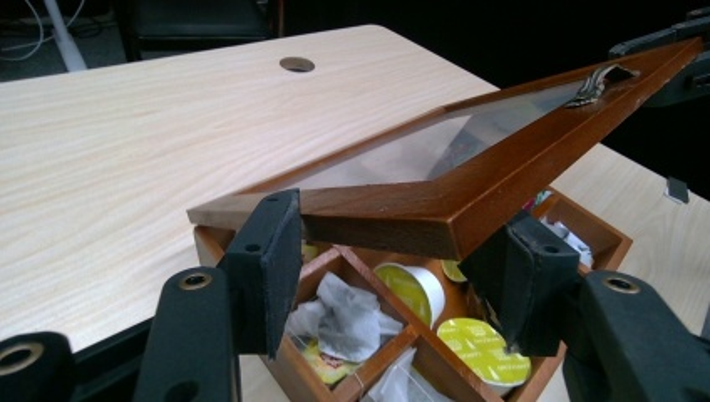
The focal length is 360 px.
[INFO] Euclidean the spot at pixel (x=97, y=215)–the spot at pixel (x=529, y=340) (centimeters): 30.6
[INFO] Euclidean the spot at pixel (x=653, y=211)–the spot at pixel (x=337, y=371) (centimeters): 41.5
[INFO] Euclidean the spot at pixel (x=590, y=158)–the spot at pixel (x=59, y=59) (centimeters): 189.0
